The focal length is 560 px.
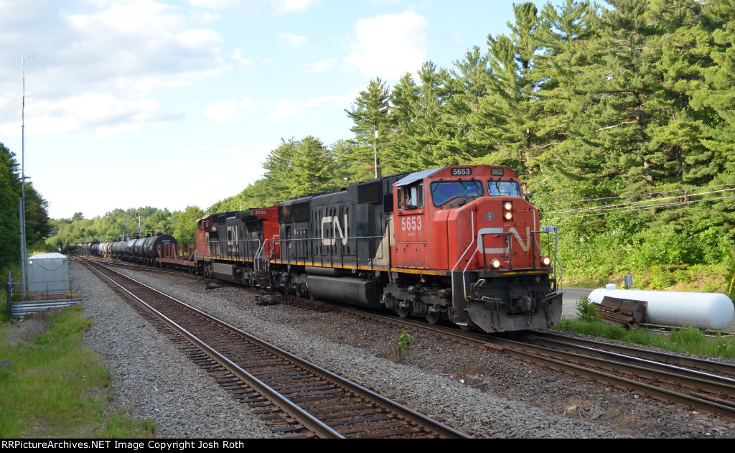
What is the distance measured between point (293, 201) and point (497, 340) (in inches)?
464

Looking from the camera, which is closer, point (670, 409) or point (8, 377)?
point (670, 409)

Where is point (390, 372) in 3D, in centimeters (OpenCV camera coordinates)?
(40, 249, 952)

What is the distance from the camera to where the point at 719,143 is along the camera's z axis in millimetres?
22797

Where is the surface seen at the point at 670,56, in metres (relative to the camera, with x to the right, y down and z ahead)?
(13.55, -7.62, 24.91)

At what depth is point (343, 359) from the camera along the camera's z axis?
420 inches

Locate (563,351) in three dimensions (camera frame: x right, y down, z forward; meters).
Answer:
(3.69, 2.35, 10.45)

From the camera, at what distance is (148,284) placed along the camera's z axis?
3052 centimetres

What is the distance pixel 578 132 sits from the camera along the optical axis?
29.7 metres

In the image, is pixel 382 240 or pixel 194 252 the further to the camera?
pixel 194 252

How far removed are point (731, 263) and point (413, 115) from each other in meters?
29.6

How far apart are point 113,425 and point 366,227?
368 inches

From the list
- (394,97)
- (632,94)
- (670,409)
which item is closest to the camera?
(670,409)

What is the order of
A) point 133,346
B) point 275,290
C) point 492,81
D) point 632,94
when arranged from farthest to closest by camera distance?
1. point 492,81
2. point 632,94
3. point 275,290
4. point 133,346

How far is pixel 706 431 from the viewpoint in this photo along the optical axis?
637cm

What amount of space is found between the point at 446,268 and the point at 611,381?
4.15 meters

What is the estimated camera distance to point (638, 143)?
90.8ft

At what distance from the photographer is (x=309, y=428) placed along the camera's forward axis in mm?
6695

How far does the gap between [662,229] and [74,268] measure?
163 feet

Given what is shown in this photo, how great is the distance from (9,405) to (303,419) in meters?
4.82

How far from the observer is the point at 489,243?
11.5m

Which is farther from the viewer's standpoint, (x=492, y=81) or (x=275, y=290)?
(x=492, y=81)

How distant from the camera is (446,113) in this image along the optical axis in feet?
139
